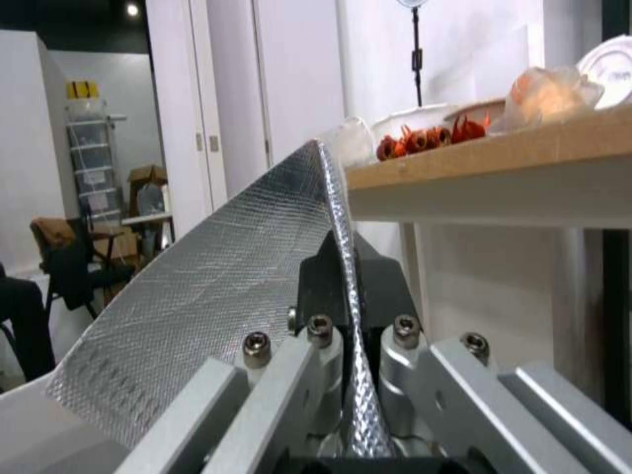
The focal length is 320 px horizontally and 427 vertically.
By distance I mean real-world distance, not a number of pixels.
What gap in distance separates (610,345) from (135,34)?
6032mm

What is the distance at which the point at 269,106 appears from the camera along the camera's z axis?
4.342 feet

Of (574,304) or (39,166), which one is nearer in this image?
(574,304)

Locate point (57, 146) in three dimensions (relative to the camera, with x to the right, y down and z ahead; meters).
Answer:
(-2.324, -0.625, 2.829)

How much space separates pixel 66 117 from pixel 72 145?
0.668ft

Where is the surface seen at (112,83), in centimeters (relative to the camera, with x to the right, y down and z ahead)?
(-306.0, -174.0, 472.1)

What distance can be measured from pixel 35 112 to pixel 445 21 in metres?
3.254

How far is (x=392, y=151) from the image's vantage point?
1.561 feet

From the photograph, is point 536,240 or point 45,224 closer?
point 536,240

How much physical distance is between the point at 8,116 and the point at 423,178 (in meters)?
3.533

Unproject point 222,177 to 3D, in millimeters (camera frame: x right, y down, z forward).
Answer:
(-344, -167, 1155)

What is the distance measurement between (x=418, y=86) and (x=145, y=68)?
5244 mm

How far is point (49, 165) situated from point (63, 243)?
3.297 ft

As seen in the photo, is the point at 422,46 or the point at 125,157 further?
the point at 125,157

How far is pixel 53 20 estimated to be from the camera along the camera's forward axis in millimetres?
4348

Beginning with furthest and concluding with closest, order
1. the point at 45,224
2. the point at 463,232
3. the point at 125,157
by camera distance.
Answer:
the point at 125,157 → the point at 45,224 → the point at 463,232

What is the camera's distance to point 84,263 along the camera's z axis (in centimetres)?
211.5

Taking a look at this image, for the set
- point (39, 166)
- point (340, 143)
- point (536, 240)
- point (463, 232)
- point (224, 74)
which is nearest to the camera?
point (340, 143)

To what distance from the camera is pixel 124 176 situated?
4.367 metres

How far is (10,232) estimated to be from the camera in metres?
2.576

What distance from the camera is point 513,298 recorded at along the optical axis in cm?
94.9

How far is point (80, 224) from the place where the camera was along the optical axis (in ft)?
7.603

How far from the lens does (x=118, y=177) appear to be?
360.8cm
